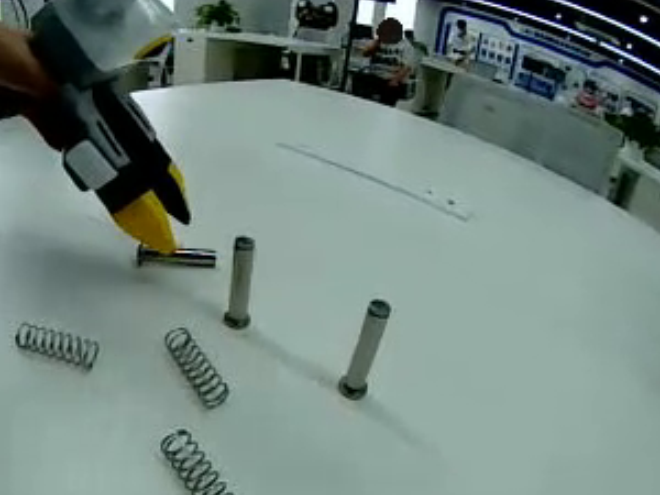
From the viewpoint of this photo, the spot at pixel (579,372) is 320 mm away.
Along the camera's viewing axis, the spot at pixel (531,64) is 6199 mm out.
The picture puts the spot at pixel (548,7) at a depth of 5761 mm.
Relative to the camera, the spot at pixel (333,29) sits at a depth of 4034 mm.
